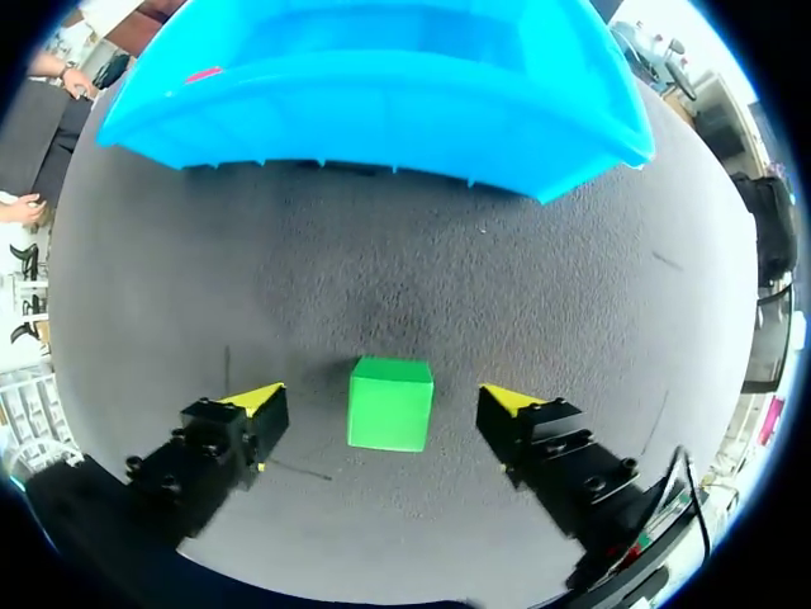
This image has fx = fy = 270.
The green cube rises 3.0 centimetres from the table.
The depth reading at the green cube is 8.9 centimetres.
